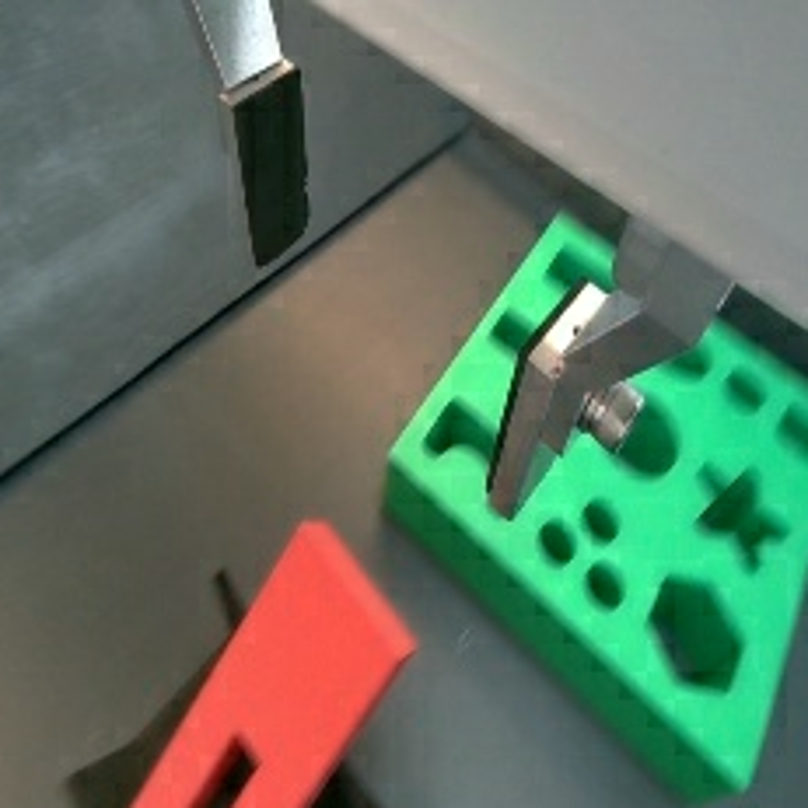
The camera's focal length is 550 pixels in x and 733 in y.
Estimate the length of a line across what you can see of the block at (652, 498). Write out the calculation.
Actual size ≈ 24.0 cm
Edges: (541, 656), (758, 351)
Apparent size = √((758 - 541)² + (656 - 351)²) = 374 px
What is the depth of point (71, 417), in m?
0.385
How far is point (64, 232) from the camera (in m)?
0.377
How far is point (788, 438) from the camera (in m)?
0.388
